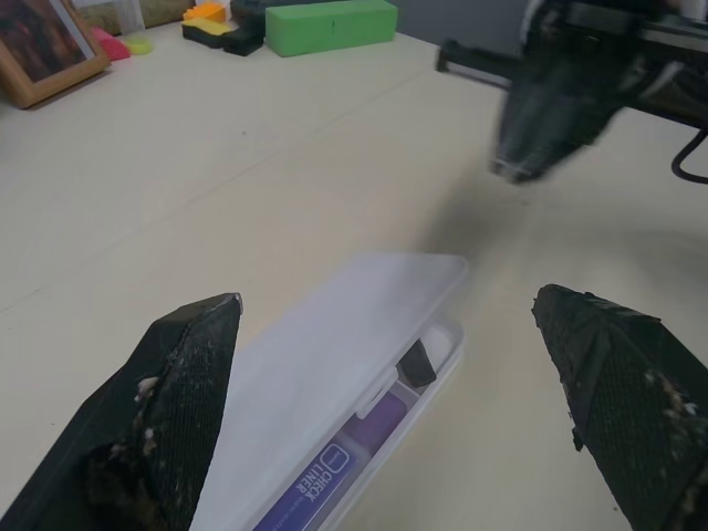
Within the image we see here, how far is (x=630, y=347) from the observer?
0.07 m

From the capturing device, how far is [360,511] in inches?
8.09

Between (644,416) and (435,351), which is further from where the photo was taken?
(435,351)

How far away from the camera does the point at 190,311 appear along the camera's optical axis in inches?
3.26

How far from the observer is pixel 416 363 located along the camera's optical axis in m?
0.25

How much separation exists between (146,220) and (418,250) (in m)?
0.21

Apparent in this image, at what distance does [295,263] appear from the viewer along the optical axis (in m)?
0.31

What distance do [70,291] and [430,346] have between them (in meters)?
0.23

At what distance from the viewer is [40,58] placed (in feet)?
1.48

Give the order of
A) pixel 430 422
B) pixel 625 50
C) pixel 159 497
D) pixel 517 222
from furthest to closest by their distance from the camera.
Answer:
pixel 517 222 → pixel 430 422 → pixel 625 50 → pixel 159 497

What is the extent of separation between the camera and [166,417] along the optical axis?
6.4 cm

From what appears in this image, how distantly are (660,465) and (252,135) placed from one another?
1.441 ft

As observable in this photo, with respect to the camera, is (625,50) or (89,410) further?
(625,50)

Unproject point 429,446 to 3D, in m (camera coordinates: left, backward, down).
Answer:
(-0.040, -0.230, 0.095)

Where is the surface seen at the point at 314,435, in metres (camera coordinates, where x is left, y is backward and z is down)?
(0.020, -0.216, 0.084)

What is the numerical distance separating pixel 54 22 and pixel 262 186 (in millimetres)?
323

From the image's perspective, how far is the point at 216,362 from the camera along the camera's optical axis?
0.09 m
